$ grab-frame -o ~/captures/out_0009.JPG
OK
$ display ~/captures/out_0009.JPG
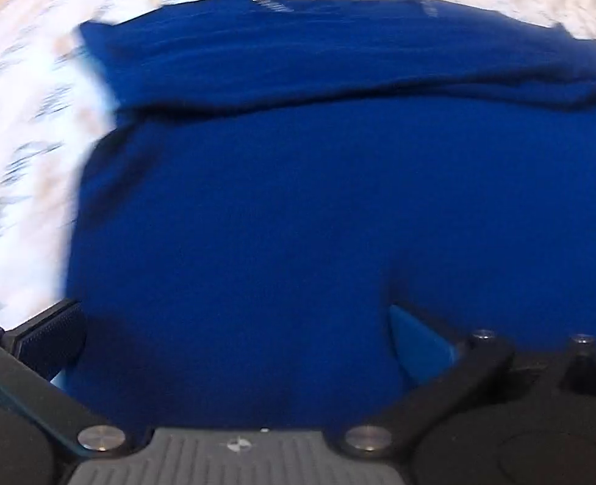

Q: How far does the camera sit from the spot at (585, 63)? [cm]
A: 31.5 cm
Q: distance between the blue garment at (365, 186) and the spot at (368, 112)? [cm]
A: 6.6 cm
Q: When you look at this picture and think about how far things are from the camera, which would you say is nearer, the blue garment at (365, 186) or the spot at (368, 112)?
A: the blue garment at (365, 186)
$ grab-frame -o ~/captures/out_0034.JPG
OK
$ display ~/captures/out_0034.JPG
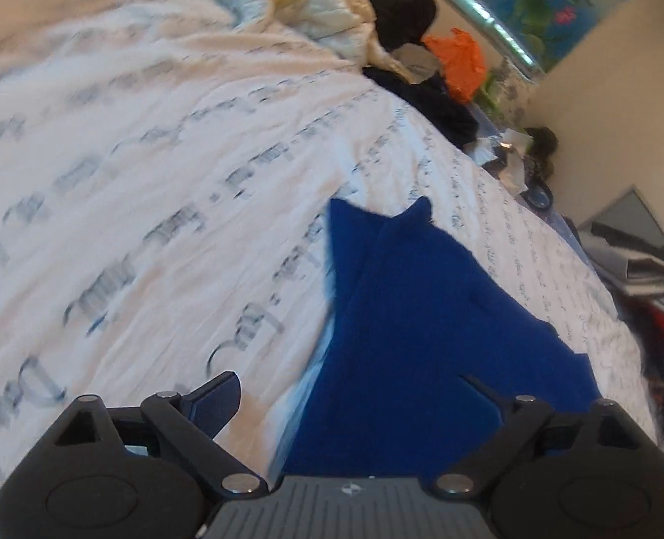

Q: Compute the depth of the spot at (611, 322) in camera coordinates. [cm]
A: 71.9 cm
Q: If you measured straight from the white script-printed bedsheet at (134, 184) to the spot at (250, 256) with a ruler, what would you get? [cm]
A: 8.6 cm
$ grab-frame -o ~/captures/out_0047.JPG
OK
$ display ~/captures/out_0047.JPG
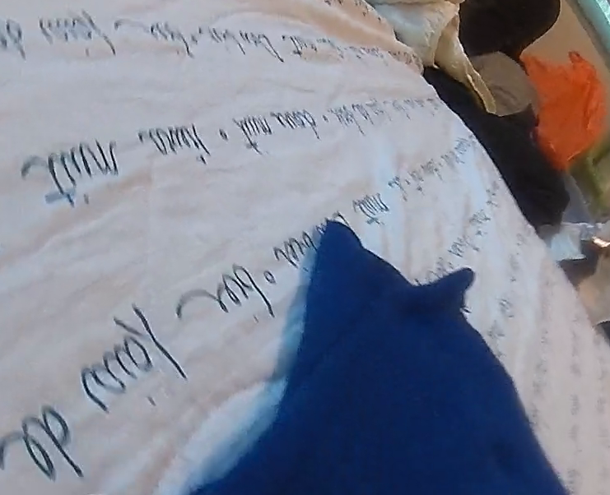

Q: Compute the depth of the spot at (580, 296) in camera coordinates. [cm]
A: 92.8 cm
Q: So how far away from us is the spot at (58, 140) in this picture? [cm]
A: 20.7 cm
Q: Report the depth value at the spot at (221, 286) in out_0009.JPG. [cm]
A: 15.9 cm
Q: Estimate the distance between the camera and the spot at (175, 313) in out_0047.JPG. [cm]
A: 20.7 cm
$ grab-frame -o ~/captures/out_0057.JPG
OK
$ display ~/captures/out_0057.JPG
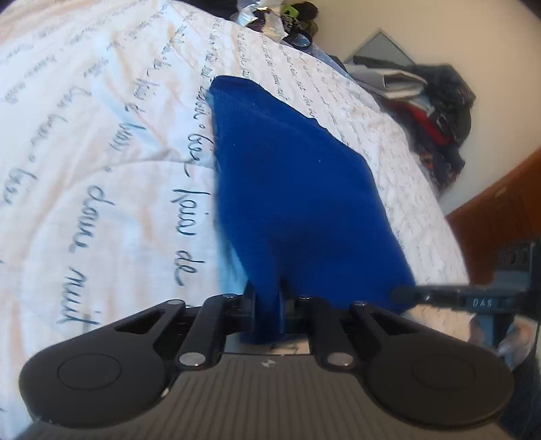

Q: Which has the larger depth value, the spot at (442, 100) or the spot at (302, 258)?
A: the spot at (442, 100)
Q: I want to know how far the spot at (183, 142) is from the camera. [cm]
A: 19.1 cm
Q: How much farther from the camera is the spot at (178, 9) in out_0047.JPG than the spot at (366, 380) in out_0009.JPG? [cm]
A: 19.7 cm
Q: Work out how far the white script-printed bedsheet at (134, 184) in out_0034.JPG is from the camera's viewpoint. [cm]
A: 19.2 cm
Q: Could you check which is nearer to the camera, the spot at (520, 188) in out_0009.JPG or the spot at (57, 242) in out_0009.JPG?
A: the spot at (57, 242) in out_0009.JPG
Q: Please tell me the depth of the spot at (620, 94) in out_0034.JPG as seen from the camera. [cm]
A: 196.4 cm
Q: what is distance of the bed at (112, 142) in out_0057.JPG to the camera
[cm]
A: 15.3 cm
